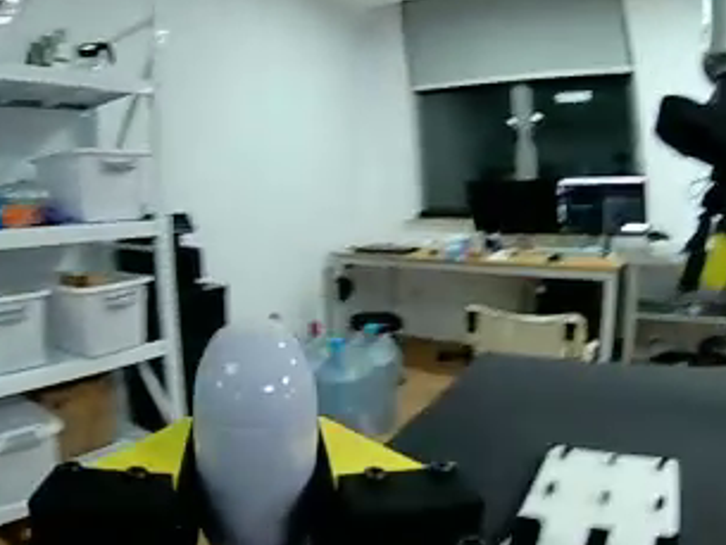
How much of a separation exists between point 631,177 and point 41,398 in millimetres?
2943

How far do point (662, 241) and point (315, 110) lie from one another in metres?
2.133

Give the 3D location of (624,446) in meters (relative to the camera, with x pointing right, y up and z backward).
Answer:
(0.332, -0.213, -0.532)

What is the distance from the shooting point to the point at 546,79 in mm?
2911

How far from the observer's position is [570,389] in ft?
2.417

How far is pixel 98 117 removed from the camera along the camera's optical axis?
1.709 m

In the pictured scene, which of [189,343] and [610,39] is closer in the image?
[189,343]

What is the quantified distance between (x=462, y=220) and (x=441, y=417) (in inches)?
105.52

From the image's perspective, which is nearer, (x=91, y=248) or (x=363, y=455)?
(x=363, y=455)

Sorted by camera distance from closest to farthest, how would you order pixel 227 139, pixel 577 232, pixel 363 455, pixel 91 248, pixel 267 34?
1. pixel 363 455
2. pixel 91 248
3. pixel 227 139
4. pixel 267 34
5. pixel 577 232

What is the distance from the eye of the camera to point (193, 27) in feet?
6.768

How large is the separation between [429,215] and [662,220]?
1560mm

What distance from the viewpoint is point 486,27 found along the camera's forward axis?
9.791 ft

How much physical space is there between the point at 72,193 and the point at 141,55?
0.867 metres

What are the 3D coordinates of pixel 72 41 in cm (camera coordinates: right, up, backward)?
(-109.5, 90.2, -155.3)

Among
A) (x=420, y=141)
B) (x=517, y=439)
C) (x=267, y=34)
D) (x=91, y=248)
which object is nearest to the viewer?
(x=517, y=439)

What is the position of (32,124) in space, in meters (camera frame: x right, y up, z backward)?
(-1.183, 0.534, -1.471)

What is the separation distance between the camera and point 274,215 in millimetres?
2608

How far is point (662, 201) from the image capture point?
8.453ft

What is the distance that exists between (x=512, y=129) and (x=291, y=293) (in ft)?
5.767

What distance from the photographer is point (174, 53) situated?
1986 mm

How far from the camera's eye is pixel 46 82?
1160 mm

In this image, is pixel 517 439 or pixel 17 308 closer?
pixel 517 439
